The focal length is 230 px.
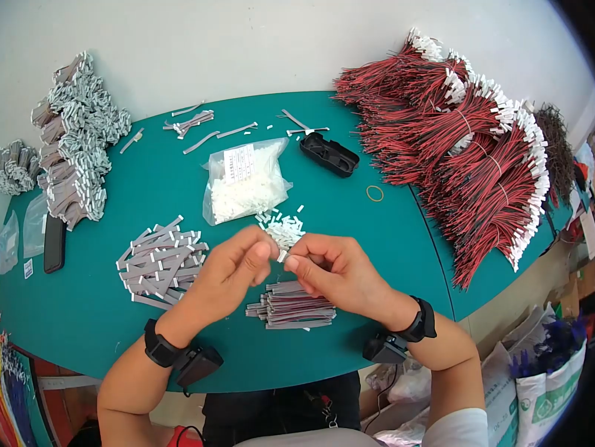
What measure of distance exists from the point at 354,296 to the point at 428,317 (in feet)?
0.348

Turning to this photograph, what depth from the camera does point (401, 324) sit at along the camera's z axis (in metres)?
0.219

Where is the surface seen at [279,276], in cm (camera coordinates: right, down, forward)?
(-2.4, 7.4, 31.5)

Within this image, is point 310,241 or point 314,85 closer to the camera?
point 310,241

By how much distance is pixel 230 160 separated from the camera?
0.332m

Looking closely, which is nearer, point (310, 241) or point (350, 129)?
point (310, 241)

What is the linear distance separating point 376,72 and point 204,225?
513mm

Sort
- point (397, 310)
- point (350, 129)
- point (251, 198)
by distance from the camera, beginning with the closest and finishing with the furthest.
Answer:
point (397, 310), point (251, 198), point (350, 129)

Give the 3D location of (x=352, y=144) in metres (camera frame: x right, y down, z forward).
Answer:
(0.114, -0.158, 0.433)

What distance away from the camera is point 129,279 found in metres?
0.267

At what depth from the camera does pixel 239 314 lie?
28.4 centimetres

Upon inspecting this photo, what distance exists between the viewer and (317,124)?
45.5 centimetres

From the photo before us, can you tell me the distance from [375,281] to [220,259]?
156 mm

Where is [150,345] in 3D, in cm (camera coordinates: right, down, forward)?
(-15.5, 13.7, 18.5)

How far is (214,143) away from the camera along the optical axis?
0.417 meters

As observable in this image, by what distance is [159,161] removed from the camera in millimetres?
386

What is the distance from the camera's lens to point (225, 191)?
327 millimetres

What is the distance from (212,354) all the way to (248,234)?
0.490ft

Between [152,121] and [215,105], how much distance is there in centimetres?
17.0

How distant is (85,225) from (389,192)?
0.602m

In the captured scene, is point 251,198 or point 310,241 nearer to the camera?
point 310,241

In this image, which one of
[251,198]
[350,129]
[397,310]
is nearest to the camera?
[397,310]

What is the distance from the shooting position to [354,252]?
0.216m
